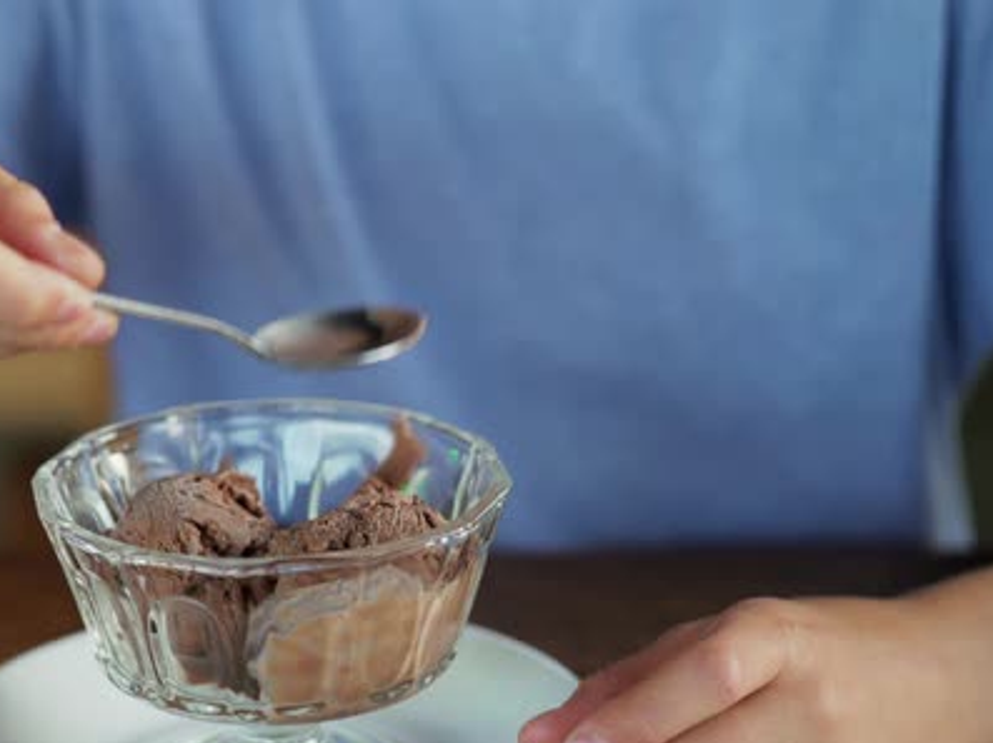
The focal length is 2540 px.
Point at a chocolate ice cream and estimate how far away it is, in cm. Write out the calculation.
Location: (301, 609)
Opposite edges: (111, 534), (463, 616)
Apparent size = sqrt((463 - 111)^2 + (616 - 534)^2) = 361 px
Actual size ≈ 7.5 cm
Distance from the camera = focal length * actual size / apparent size = 2540 * 7.5 / 361 = 52.8 cm
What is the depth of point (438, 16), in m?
0.764
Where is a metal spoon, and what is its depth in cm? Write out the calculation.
Location: (301, 333)
Opposite edges: (93, 301), (416, 341)
Apparent size = sqrt((416 - 93)^2 + (341 - 301)^2) = 325 px
Actual size ≈ 8.3 cm
Distance from the camera = focal length * actual size / apparent size = 2540 * 8.3 / 325 = 64.9 cm
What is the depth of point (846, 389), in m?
0.779
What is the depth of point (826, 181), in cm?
76.0
